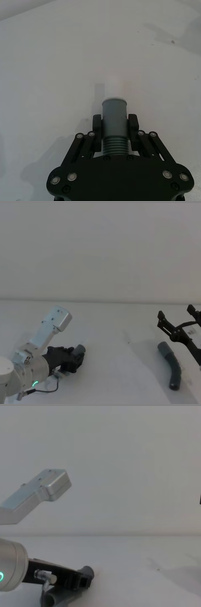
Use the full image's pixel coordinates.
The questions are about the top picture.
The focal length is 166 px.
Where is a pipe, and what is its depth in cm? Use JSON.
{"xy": [113, 144], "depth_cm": 14.7}
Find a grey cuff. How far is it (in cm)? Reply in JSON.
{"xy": [113, 110], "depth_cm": 16.0}
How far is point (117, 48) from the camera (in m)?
0.220
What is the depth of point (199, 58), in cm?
22.5
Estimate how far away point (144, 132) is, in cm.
14.7
